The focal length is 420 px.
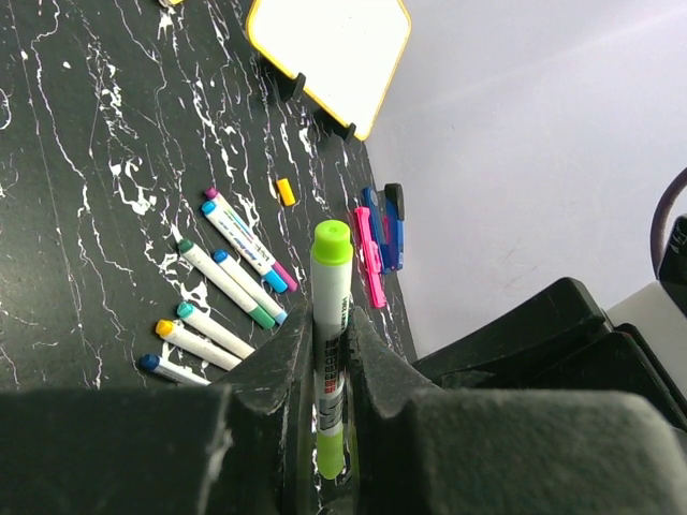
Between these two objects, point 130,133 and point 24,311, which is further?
point 130,133

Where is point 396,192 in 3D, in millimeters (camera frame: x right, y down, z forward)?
(101, -112, 697)

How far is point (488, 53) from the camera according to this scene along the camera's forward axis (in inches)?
28.42

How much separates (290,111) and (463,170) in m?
0.353

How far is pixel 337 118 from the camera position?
612 millimetres

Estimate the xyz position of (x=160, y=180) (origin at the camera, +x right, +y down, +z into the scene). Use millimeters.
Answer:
(-139, -63, 332)

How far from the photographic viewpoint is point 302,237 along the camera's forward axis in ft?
1.661

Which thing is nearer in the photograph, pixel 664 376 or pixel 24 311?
pixel 664 376

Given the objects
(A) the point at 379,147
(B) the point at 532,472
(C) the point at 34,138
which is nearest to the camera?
(B) the point at 532,472

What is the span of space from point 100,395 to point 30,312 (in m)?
0.247

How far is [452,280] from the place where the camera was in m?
0.774

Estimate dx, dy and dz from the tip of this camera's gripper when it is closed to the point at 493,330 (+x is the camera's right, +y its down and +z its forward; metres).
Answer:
(0.070, 0.012, 0.033)

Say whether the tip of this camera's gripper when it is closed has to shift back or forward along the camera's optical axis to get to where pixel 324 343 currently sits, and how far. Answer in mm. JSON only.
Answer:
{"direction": "back", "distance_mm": 29}

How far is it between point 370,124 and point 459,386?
57.4 centimetres

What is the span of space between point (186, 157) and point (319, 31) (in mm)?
274

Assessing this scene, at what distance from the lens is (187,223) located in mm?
347

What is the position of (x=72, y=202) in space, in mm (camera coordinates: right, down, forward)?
(-167, -37, 264)

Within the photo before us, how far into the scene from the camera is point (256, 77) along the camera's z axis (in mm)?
492

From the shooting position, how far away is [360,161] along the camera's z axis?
0.740 metres

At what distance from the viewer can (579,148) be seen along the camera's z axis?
675 millimetres

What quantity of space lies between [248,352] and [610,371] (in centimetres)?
27.9

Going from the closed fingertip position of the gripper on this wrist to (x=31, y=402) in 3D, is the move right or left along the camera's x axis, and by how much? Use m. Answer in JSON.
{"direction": "left", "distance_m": 0.022}

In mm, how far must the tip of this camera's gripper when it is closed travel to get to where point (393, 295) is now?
603

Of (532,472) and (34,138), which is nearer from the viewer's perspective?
(532,472)

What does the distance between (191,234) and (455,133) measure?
0.564m

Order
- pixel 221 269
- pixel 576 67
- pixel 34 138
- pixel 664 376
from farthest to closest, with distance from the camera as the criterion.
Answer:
pixel 576 67 → pixel 221 269 → pixel 34 138 → pixel 664 376

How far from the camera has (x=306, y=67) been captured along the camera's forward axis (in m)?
0.525
